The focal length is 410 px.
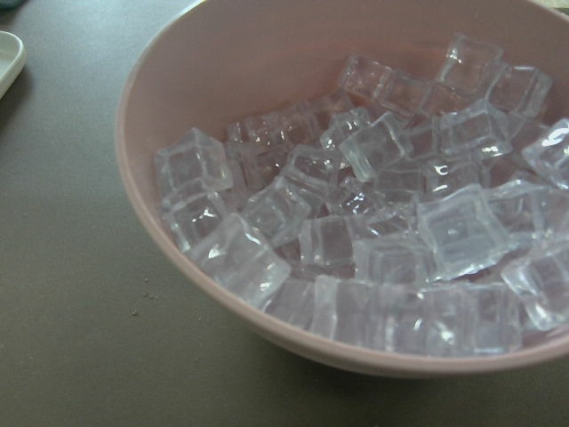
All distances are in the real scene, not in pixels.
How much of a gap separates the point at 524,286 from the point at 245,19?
17.3 cm

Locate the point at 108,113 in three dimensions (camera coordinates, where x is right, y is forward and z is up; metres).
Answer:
(-0.124, 0.291, 0.072)

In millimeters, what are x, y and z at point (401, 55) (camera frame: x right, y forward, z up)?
(67, 236, 92)

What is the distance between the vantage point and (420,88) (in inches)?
8.96

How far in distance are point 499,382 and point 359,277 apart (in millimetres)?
96

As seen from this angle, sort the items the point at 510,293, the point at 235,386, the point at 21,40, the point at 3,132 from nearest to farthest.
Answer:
the point at 510,293 < the point at 235,386 < the point at 3,132 < the point at 21,40

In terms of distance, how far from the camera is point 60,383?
0.627 feet

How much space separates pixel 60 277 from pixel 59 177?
0.237ft

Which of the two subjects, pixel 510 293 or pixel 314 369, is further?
pixel 314 369

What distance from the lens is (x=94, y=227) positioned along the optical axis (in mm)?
239

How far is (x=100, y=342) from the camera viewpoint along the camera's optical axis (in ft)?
0.663

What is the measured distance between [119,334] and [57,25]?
28.8 cm

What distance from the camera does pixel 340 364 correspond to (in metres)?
0.119

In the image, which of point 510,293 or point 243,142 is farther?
point 243,142

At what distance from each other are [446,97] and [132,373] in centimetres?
21.2

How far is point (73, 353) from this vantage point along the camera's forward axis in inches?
7.84

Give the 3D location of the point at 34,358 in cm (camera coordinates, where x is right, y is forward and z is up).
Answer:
(-12.0, 19.8, -6.9)

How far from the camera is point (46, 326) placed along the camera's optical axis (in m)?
0.207

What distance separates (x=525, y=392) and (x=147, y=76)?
0.716ft

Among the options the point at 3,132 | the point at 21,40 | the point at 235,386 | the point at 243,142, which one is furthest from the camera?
the point at 21,40

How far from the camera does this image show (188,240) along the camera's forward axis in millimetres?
150

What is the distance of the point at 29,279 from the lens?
8.69 inches

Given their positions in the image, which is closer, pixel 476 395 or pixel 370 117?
pixel 476 395
